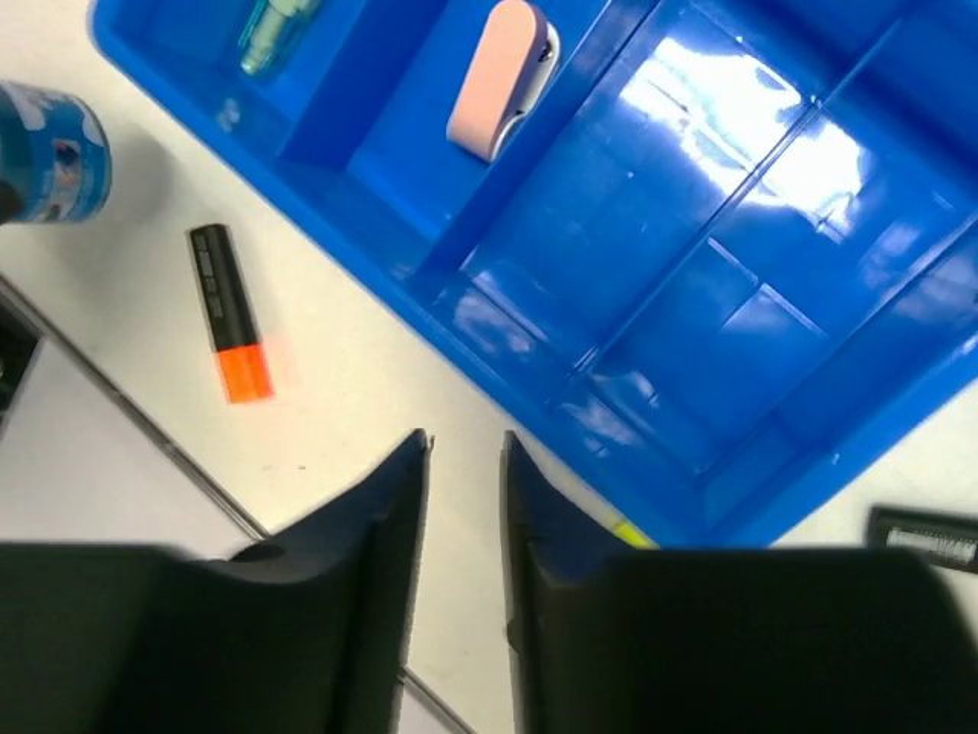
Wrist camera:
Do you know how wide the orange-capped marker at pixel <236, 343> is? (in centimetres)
approx. 2.5 centimetres
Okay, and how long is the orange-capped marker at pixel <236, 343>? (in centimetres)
approx. 10.4 centimetres
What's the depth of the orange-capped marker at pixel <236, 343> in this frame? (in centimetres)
approx. 35.0 centimetres
